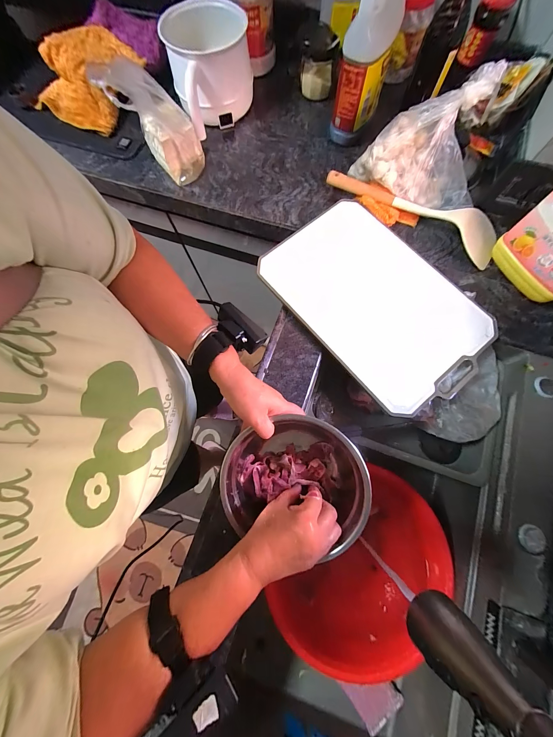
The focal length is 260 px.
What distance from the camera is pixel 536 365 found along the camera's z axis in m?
0.451

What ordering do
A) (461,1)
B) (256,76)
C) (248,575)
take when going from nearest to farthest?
(248,575) < (461,1) < (256,76)

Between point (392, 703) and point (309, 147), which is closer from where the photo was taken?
point (392, 703)

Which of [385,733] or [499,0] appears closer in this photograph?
[385,733]

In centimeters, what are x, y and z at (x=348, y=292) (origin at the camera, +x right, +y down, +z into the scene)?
(16.6, -17.5, 60.4)

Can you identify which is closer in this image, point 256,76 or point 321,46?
point 321,46

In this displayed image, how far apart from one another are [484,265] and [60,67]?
3.340 feet

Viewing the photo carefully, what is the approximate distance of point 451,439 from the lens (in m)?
0.469

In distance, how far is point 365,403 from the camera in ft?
1.820

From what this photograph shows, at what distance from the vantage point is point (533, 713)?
0.498 feet

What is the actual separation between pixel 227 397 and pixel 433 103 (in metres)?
0.571

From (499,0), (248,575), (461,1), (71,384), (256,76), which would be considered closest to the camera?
(71,384)

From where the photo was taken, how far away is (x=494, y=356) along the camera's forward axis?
49.8 cm

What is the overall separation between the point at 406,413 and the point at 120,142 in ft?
2.711

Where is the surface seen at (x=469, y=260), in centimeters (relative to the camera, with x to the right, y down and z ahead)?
(36.8, -20.7, 49.8)

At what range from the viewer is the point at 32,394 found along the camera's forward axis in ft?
0.540

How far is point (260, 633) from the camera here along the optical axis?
0.534 m

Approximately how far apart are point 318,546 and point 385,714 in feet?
1.531

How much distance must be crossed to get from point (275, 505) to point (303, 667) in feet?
1.497

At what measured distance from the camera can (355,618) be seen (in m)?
0.464

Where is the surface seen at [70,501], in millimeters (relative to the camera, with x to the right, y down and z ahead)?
(-159, 103, 202)

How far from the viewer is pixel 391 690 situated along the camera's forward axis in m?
0.469

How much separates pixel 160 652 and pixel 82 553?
0.422 ft
